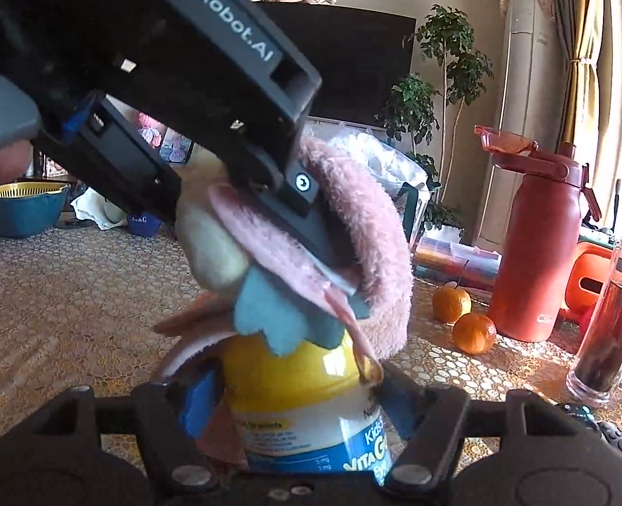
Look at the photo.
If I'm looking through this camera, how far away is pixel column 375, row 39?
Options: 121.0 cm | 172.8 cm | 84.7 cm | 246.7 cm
172.8 cm
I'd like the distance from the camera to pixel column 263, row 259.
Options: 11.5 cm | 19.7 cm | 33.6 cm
11.5 cm
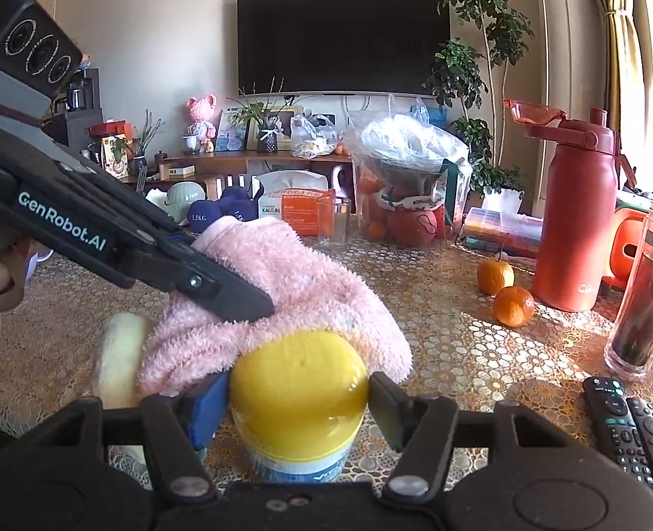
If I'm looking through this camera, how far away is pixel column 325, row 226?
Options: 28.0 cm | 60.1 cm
60.1 cm
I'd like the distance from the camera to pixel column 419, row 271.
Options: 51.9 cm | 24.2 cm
51.9 cm
